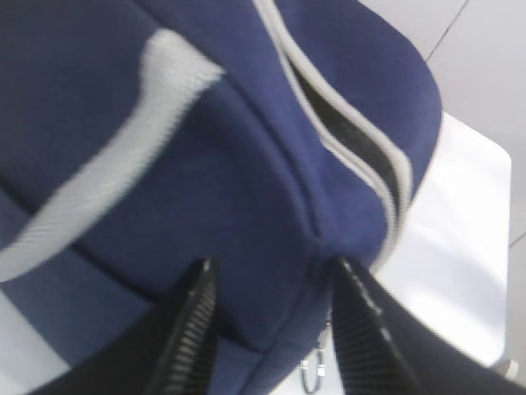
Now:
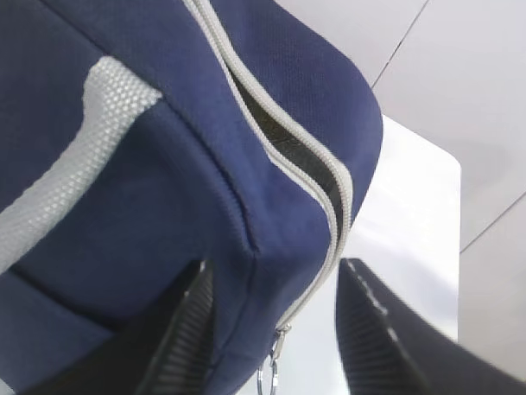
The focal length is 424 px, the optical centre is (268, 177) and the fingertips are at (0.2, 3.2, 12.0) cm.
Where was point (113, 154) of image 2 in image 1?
[172, 131]
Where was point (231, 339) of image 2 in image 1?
[287, 325]
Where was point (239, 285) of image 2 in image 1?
[298, 271]
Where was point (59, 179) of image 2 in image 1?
[117, 155]
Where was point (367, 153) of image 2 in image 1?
[425, 140]
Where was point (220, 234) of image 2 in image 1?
[280, 218]
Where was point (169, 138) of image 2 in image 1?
[230, 117]
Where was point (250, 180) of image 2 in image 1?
[309, 164]
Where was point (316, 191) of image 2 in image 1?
[372, 178]
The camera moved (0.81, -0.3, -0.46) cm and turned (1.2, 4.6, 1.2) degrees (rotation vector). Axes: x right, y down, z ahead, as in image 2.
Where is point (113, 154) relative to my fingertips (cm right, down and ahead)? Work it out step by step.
In image 1: (172, 131)
Lens distortion: small
Without the rotation = (172, 131) rotated by (-1.2, -4.6, -1.2) degrees = (135, 141)
Shift in x = 135 − 113 = 22 px
Pixels from centre = 135 − 268 = -133 px
Depth = (focal length × move right − pixels from centre × move ahead) / shift = (424 × 0.81 − (-133) × (-0.46)) / 22 = (343.44 − 61.18) / 22 = 282.26 / 22 = 12.8 cm
Right of the camera = (x − centre x) × depth / focal length = (113 − 268) × 12.8 / 424 = -4.7 cm
Down from the camera = (y − centre y) × depth / focal length = (154 − 177) × 12.8 / 424 = -0.7 cm
From the fingertips = (right, down, depth) − fingertips = (-4.7, -0.7, 12.8) − (0.2, 3.2, 12.0) = (-4.9, -3.9, 0.8) cm
If I closed now, would that point be between the fingertips? no
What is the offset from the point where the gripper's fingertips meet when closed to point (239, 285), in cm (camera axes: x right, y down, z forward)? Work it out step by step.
In image 1: (298, 271)
Lens distortion: small
Without the rotation = (298, 271) rotated by (-1.2, -4.6, -1.2) degrees = (266, 280)
Shift in x = 266 − 239 = 27 px
Pixels from centre = 266 − 268 = -2 px
Depth = (focal length × move right − pixels from centre × move ahead) / shift = (424 × 0.81 − (-2) × (-0.46)) / 27 = (343.44 − 0.92) / 27 = 342.52 / 27 = 12.7 cm
Right of the camera = (x − centre x) × depth / focal length = (239 − 268) × 12.7 / 424 = -0.9 cm
Down from the camera = (y − centre y) × depth / focal length = (285 − 177) × 12.7 / 424 = 3.2 cm
From the fingertips = (right, down, depth) − fingertips = (-0.9, 3.2, 12.7) − (0.2, 3.2, 12.0) = (-1.1, 0.0, 0.7) cm
If I closed now, would that point be between the fingertips? maybe
